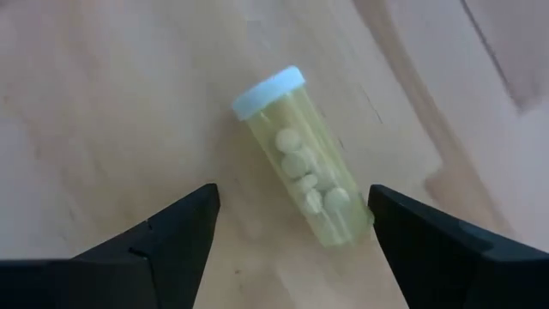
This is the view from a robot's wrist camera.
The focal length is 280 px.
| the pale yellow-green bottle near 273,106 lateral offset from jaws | 1.0 cm to the left |
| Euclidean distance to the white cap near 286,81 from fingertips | 4.6 cm |
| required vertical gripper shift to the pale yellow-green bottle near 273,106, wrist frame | 3.7 cm up |
